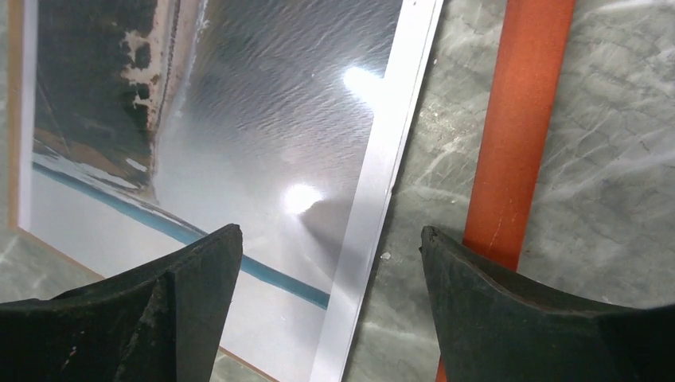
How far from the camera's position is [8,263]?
0.31 m

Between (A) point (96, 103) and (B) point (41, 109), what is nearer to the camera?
(A) point (96, 103)

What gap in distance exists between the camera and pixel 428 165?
151 mm

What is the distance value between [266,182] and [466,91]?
0.11 metres

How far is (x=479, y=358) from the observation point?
85mm

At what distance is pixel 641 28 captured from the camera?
0.12 meters

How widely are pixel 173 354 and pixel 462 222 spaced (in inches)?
4.57

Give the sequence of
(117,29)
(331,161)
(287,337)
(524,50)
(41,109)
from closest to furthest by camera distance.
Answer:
(524,50)
(331,161)
(287,337)
(117,29)
(41,109)

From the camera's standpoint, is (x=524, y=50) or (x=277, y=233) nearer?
(x=524, y=50)

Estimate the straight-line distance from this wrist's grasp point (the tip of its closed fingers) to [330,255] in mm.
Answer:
30

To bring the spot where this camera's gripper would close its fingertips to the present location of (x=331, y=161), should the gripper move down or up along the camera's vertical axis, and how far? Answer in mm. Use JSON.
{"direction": "up", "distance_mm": 32}

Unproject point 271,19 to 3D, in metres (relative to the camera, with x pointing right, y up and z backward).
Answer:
(-0.036, 0.084, -0.171)

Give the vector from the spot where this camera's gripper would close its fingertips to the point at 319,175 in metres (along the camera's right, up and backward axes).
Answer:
(-0.006, 0.026, -0.022)

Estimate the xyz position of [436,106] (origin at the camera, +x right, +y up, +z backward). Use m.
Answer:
(0.040, 0.035, -0.147)

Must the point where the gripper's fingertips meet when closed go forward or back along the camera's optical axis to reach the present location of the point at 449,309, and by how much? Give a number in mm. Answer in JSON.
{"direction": "back", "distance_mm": 40}

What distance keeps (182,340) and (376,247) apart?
0.308 feet

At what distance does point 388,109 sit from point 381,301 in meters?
0.09

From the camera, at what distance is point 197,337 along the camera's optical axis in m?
0.10

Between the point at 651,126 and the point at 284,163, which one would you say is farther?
the point at 284,163

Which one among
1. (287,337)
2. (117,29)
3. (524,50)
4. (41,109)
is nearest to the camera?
(524,50)

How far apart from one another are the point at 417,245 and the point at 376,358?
0.06 m

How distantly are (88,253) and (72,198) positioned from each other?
43 millimetres

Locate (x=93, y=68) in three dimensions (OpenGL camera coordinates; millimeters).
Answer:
(-167, 81, -228)

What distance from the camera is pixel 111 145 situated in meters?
0.23

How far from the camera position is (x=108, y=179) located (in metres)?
0.23

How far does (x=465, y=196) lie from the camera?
0.481ft

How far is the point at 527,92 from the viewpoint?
0.12 meters
